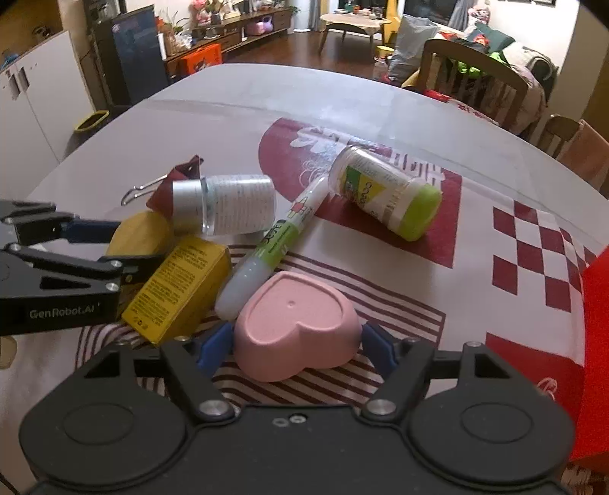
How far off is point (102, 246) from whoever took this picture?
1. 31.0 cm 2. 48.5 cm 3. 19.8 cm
3
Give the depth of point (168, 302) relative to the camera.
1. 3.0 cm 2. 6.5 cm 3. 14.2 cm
3
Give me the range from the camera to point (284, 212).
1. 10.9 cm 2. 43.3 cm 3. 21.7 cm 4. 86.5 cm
3
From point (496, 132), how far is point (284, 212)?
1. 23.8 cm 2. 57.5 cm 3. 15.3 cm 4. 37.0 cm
4
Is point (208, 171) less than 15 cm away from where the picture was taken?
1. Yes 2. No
2
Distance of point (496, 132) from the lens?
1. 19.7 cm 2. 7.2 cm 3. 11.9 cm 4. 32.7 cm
4
